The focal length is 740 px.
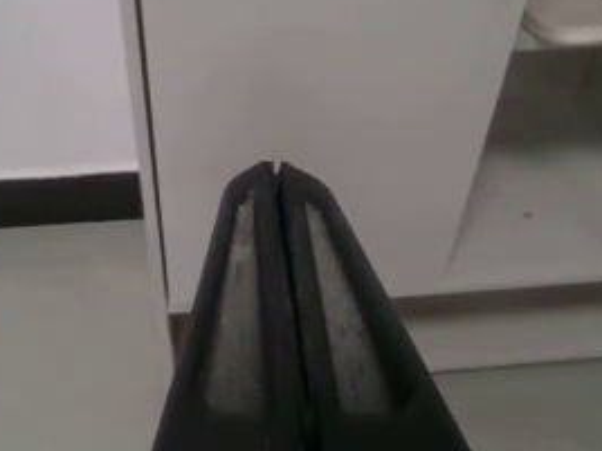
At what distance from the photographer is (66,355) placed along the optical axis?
703mm

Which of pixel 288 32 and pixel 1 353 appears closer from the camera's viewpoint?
pixel 288 32

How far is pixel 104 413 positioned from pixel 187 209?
0.264m

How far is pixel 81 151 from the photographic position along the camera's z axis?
75.9 cm

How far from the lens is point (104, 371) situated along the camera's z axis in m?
0.697

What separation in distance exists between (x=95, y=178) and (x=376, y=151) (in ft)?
1.245

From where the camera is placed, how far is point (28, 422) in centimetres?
65.6

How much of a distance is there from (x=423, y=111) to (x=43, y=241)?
1.552ft

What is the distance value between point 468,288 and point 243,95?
0.961 feet

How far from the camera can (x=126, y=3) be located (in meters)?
0.398

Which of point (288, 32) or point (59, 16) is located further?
point (59, 16)

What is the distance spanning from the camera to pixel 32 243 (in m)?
0.781

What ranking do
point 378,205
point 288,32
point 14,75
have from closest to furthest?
point 288,32 < point 378,205 < point 14,75

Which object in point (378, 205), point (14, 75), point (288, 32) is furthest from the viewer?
point (14, 75)

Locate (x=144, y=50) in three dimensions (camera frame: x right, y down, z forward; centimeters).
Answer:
(-9.4, -10.4, 42.6)

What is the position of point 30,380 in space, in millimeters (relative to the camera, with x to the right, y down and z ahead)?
(-263, 150, 682)

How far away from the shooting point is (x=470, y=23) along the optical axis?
0.458 m

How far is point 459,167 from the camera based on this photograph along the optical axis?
0.539 meters

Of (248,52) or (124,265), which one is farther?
(124,265)

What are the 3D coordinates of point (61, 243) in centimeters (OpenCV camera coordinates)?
(-26.7, 2.0, 78.5)

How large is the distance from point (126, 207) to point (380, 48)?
0.437 m

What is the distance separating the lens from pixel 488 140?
773 mm

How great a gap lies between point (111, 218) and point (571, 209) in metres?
0.478
